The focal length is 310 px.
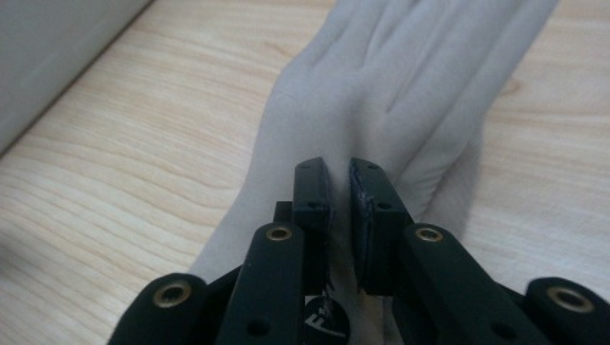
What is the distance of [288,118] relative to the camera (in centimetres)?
11.8

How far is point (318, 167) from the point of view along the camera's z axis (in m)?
0.096

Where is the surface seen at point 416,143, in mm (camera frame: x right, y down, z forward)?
(41, -11, 115)

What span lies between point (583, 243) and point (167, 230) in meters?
0.163

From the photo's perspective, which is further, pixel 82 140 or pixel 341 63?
pixel 82 140

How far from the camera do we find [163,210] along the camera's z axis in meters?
0.148

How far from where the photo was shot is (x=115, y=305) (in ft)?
0.425

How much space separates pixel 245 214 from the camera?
0.403 feet

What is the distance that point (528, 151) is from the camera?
12.8 cm

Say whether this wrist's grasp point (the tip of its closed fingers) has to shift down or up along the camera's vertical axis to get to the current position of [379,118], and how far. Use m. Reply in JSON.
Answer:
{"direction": "up", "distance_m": 0.027}

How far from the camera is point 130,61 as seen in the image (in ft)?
0.700

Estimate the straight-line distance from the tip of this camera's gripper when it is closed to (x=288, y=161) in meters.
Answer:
0.018

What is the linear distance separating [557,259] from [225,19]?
0.226 meters

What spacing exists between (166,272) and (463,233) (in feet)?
0.399

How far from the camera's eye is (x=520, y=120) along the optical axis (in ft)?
0.448

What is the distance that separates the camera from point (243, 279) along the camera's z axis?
0.189 feet

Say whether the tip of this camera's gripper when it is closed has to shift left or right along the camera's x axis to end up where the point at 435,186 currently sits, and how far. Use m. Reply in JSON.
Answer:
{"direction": "right", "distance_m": 0.037}

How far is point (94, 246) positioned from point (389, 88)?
15.2 cm

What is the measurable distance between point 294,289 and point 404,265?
0.085 feet

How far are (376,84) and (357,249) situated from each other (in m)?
0.076

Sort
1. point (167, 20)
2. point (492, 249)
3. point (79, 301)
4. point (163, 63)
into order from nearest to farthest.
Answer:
point (492, 249) → point (79, 301) → point (163, 63) → point (167, 20)

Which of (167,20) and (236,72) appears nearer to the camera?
(236,72)

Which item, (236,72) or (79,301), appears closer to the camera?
(79,301)

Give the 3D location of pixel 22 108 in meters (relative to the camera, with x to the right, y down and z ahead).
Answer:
(-0.171, -0.039, 0.188)

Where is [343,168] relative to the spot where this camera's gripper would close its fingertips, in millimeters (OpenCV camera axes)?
(4, -8, -8)

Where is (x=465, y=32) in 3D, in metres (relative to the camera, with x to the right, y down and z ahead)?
(0.070, -0.061, 0.134)

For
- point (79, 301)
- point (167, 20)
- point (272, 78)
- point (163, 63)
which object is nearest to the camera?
point (79, 301)
